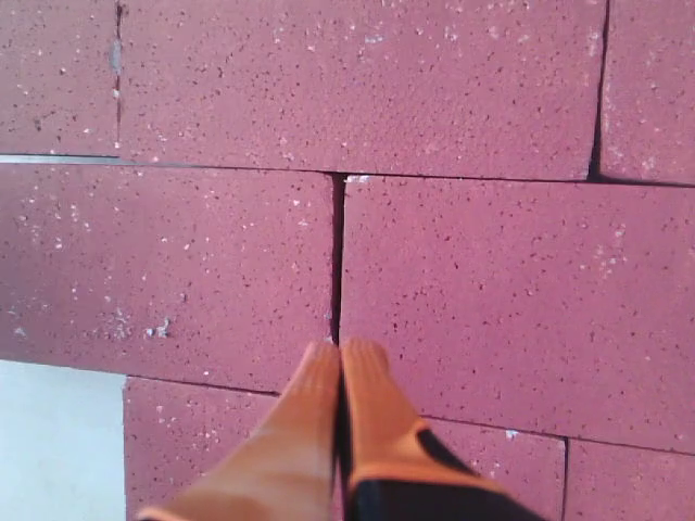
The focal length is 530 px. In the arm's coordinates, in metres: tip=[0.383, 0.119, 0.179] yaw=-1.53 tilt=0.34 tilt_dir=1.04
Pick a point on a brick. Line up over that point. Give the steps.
Brick: pixel (529, 306)
Where the gripper would land: (425, 253)
Gap right in the picture ~ 0.050 m
Gap up in the picture ~ -0.022 m
Picture right, in the arm's axes = (cos(yaw), sin(yaw)) = (cos(-1.53), sin(-1.53)) = (0.041, -0.999)
Picture up, in the arm's axes = (-sin(yaw), cos(yaw)) = (0.999, 0.041)
Move = gap right * picture right + gap up * picture up = 0.050 * (0.041, -0.999) + (-0.022) * (0.999, 0.041) = (-0.020, -0.051) m
New position = tip + move = (0.383, 0.119) + (-0.020, -0.051) = (0.363, 0.068) m
Length of the move = sqrt((-0.020)**2 + (-0.051)**2) = 0.055 m
Lined up before the move (within 0.02 m)? 0.055 >= 0.02, so no
